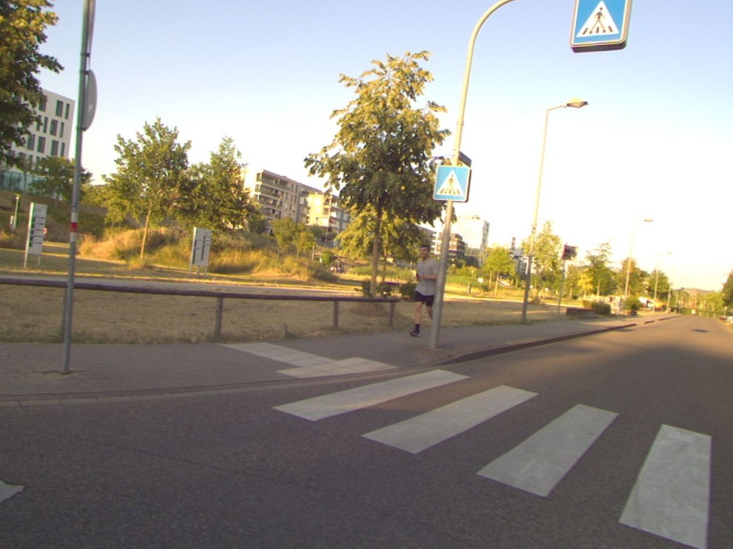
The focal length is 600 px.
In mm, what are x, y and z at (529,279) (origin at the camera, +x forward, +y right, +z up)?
(20494, 5496, -171)

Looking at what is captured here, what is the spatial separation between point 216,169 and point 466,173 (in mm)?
28468

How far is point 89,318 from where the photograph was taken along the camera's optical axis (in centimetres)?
1026

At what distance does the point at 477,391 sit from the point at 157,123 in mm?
22794

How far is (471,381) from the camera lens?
870 cm

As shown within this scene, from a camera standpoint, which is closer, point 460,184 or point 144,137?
point 460,184

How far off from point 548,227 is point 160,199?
29.4 m

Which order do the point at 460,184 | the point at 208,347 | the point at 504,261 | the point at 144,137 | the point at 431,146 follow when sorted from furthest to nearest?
the point at 504,261 > the point at 144,137 > the point at 431,146 > the point at 460,184 > the point at 208,347

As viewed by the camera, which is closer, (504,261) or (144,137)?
(144,137)

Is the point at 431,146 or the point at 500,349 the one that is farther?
the point at 431,146

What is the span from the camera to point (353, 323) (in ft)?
44.1

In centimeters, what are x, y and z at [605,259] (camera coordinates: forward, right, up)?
(6872, 2677, 167)

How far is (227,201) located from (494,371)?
2747cm

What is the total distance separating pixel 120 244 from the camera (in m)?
38.4

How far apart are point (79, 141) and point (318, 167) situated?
30.8 feet

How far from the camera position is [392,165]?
1519 cm

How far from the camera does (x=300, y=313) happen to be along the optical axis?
1485 cm

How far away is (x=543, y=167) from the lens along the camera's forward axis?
2055 cm

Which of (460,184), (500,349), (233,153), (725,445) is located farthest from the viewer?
(233,153)

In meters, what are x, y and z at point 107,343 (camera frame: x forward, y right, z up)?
(7.81, -3.47, -0.89)

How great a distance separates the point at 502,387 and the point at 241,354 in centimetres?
376

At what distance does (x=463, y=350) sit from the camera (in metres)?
11.4

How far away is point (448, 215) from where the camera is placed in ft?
48.1
